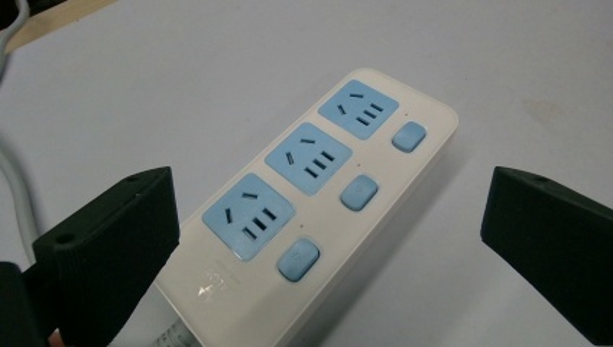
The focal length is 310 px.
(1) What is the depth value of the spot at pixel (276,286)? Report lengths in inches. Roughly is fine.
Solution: 5 in
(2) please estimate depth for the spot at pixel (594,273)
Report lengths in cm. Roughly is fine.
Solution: 6 cm
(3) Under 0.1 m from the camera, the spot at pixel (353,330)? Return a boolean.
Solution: false
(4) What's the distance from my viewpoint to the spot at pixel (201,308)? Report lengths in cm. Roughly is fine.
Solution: 13 cm
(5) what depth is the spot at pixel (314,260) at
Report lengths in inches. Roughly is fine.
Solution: 5 in
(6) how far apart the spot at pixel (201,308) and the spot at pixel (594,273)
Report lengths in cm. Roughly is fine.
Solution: 13 cm
